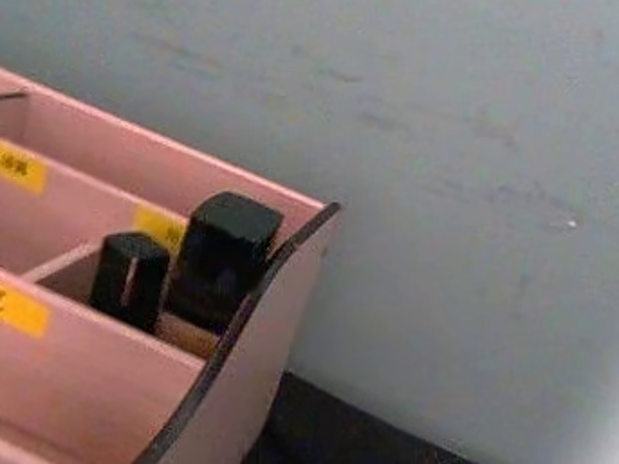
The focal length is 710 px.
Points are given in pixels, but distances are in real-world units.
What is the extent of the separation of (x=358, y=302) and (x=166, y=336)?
0.604 feet

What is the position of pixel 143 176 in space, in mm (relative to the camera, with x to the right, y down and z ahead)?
(-80, -27, 353)

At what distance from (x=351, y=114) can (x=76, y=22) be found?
0.18 meters

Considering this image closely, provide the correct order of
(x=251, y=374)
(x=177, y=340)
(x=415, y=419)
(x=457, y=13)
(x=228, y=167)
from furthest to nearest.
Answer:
(x=415, y=419)
(x=457, y=13)
(x=228, y=167)
(x=251, y=374)
(x=177, y=340)

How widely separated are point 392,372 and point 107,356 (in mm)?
229

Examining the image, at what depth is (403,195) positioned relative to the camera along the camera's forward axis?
0.40 meters

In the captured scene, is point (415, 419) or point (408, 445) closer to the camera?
point (408, 445)

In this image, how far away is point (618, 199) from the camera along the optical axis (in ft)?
1.21

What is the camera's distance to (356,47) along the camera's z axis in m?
0.39

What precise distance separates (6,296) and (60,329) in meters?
0.02

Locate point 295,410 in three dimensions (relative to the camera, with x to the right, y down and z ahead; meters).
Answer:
(-0.008, 0.102, 0.400)

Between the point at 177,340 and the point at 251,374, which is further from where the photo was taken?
the point at 251,374

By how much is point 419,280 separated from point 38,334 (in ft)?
0.74

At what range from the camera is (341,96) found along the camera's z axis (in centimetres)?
40.1

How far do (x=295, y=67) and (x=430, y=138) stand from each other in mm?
85

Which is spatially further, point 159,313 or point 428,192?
point 428,192

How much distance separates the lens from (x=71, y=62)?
1.471 feet

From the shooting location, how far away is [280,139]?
41.9 centimetres

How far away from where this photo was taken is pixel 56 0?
440mm

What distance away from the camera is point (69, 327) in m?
0.25

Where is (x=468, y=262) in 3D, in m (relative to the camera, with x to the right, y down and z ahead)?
(0.091, 0.018, 0.403)

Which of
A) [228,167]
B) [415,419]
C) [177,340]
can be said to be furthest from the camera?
[415,419]

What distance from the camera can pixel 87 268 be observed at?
302mm
